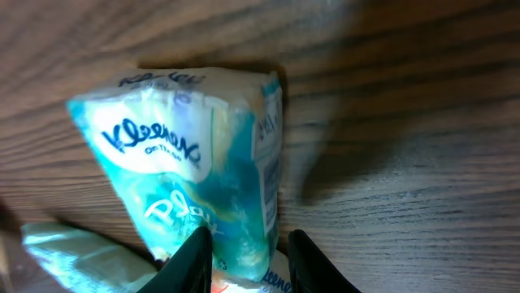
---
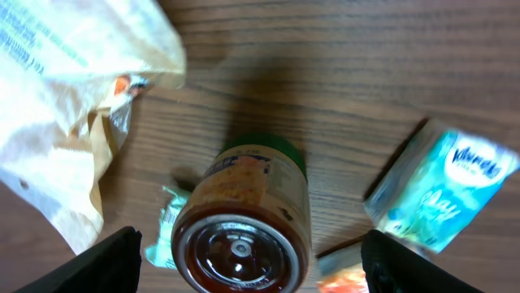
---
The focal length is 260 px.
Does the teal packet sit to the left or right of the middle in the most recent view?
Left.
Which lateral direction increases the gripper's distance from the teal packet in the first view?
Right.
